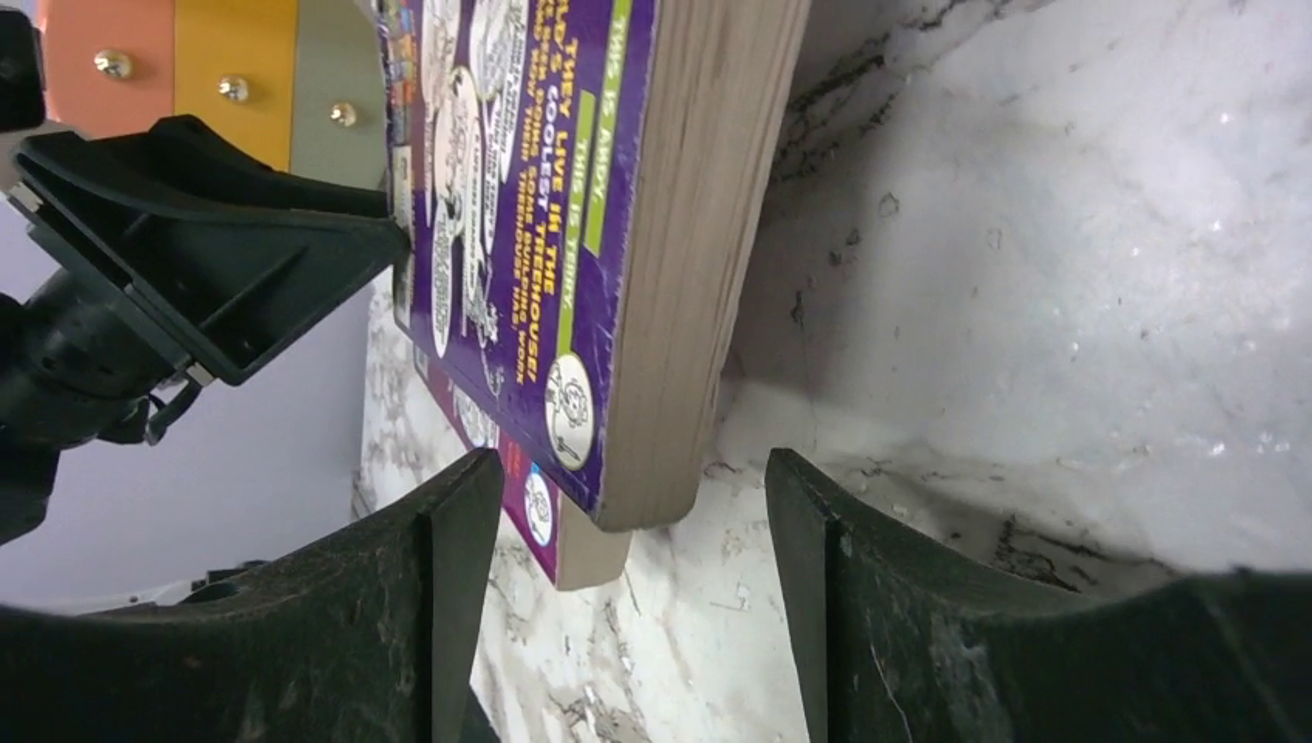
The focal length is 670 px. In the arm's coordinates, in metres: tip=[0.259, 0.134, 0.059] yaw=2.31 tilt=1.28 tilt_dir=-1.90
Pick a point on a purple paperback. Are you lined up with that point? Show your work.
Purple paperback: at (517, 73)
Spot straight below the gripper: (630, 458)
Error right in the image ≈ -0.004 m
Error up in the image ≈ 0.086 m
Image right, in the arm's axes = (cos(yaw), sin(yaw)) = (cos(2.31), sin(2.31)) = (-0.674, 0.739)
Image up, in the arm's axes = (-sin(yaw), cos(yaw)) = (-0.739, -0.674)
Move = error right * image right + error up * image up = -0.004 * (-0.674, 0.739) + 0.086 * (-0.739, -0.674) = (-0.061, -0.061) m
Target = tip + move = (0.259, 0.134) + (-0.061, -0.061) = (0.198, 0.073) m
Length of the move = sqrt((-0.061)^2 + (-0.061)^2) = 0.086 m
Lined up (within 0.02 m)? 0.086 >= 0.02, so no
